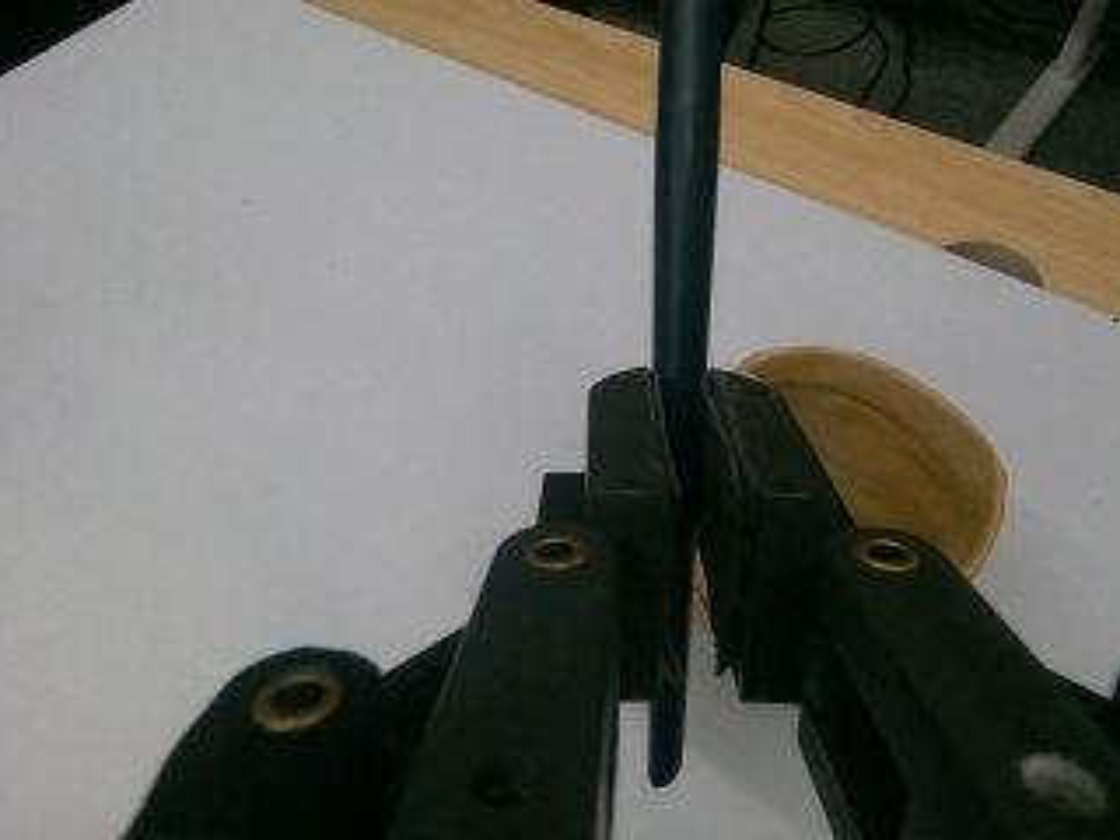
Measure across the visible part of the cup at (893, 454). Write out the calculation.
True size ≈ 7.2 cm
Edges: (743, 360), (1002, 522)
Apparent size = √((1002 − 743)² + (522 − 360)²) = 305 px
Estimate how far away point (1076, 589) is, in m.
0.241
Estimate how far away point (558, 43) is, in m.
0.466
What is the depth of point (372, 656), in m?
0.249
